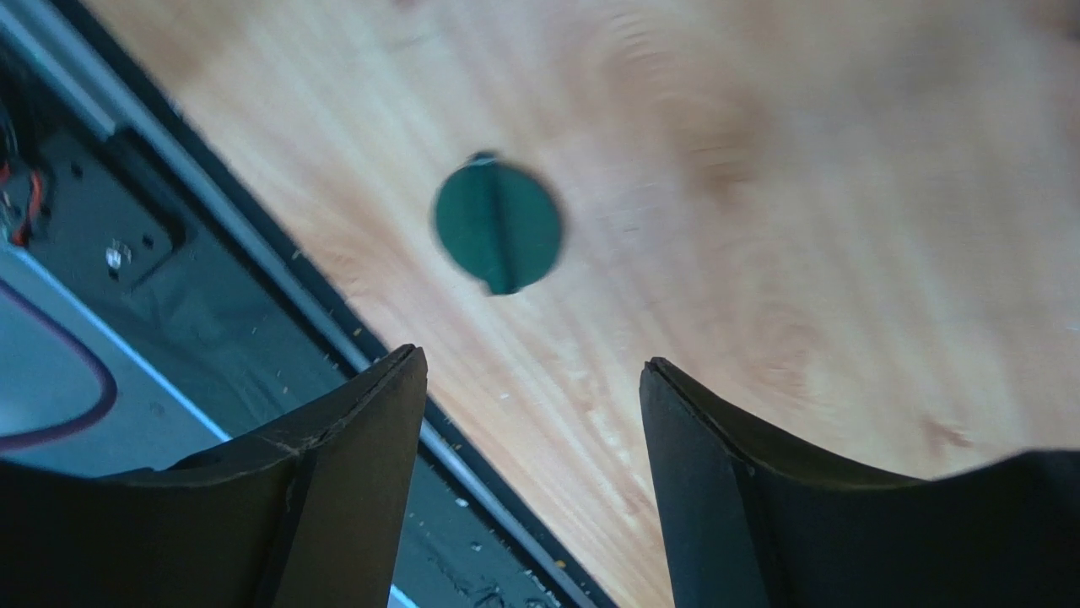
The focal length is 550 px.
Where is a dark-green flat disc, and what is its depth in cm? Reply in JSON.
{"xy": [497, 226], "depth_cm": 21.0}
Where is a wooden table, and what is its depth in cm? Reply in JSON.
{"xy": [812, 190], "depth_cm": 17.8}
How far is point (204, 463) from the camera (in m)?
0.07
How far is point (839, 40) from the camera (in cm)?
15.3
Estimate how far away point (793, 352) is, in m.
0.21
